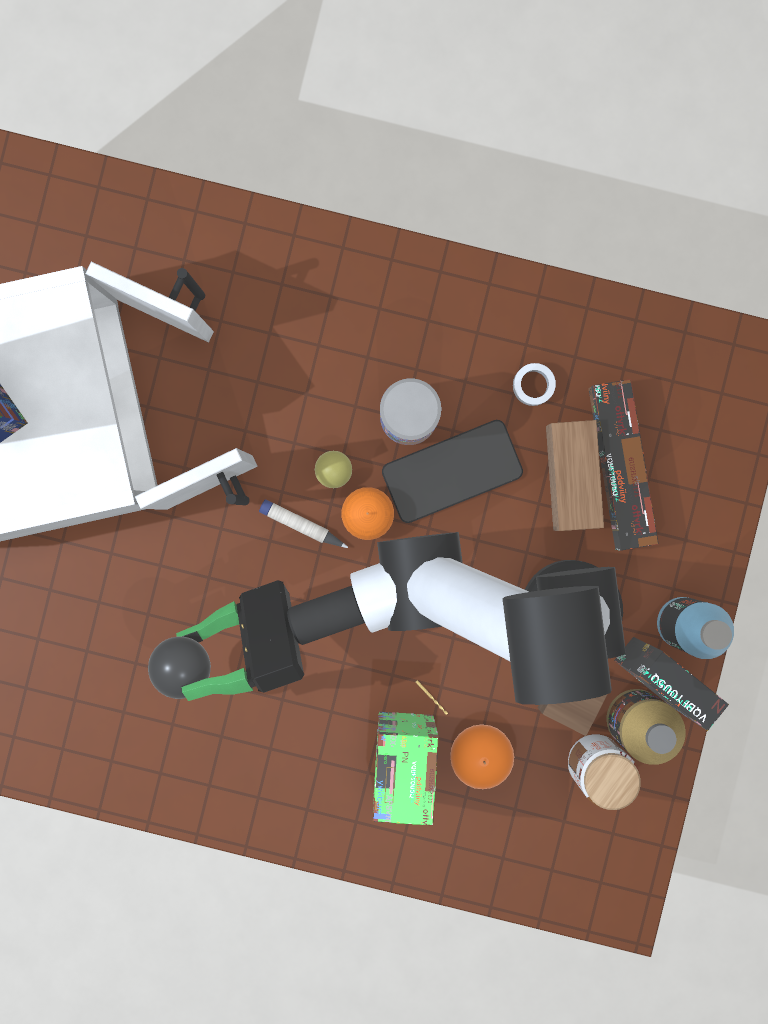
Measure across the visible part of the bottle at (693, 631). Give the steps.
Physical size ≈ 5.7 cm
Endpoints: (687, 652), (703, 602)
Size in the image = √((703 − 687)² + (652 − 602)²) = 52 px
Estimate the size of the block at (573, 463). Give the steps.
Physical size ≈ 11.9 cm
Endpoints: (571, 422), (578, 529)
Size in the image = √((578 − 571)² + (529 − 422)²) = 107 px
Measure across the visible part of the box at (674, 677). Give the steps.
Physical size ≈ 3.7 cm
Endpoints: (660, 696), (682, 668)
Size in the image = √((682 − 660)² + (696 − 668)²) = 36 px
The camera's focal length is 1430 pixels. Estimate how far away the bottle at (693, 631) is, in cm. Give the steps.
Depth = focal length × physical size / size in the image = 1430 × 5.7 / 52 = 156.8 cm
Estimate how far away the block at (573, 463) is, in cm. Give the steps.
Depth = focal length × physical size / size in the image = 1430 × 11.9 / 107 = 159.0 cm
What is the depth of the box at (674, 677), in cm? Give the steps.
Depth = focal length × physical size / size in the image = 1430 × 3.7 / 36 = 147.0 cm
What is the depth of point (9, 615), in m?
1.646
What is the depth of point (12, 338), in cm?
146.4
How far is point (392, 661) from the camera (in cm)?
164.6
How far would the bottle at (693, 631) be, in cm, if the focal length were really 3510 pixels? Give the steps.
Depth = focal length × physical size / size in the image = 3510 × 5.7 / 52 = 384.8 cm
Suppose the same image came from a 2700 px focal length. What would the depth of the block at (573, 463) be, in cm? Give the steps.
Depth = focal length × physical size / size in the image = 2700 × 11.9 / 107 = 300.3 cm
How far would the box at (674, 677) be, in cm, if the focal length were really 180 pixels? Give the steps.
Depth = focal length × physical size / size in the image = 180 × 3.7 / 36 = 18.5 cm
